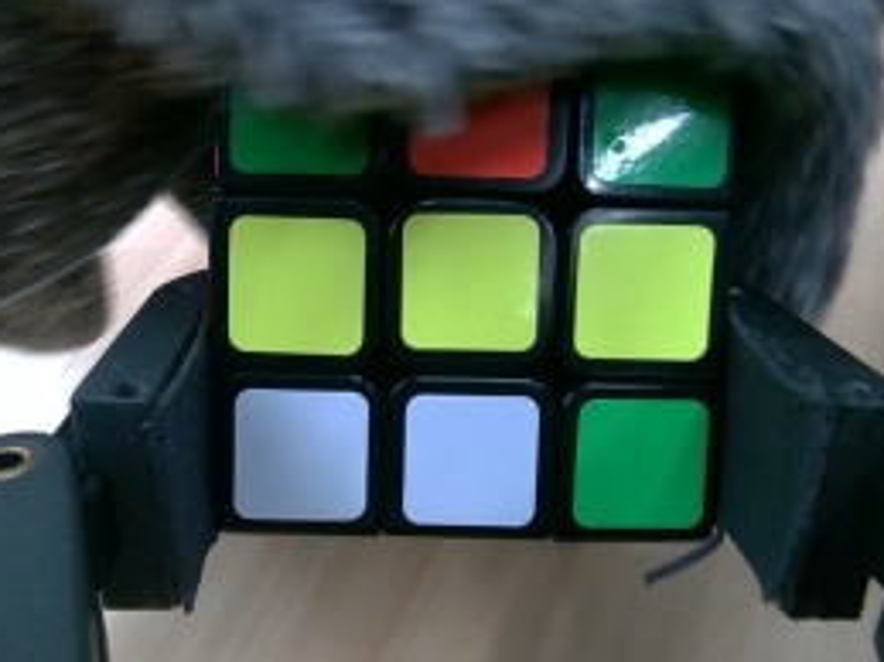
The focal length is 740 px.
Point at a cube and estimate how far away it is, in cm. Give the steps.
Location: (472, 397)
Endpoints: (213, 301), (721, 301)
Apparent span = 721 - 213 = 508 px
True span ≈ 5.8 cm
Distance = focal length × true span / apparent span = 740 × 5.8 / 508 = 8.4 cm
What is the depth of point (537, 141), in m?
0.083
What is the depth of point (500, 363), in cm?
8.6
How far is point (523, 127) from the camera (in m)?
0.083
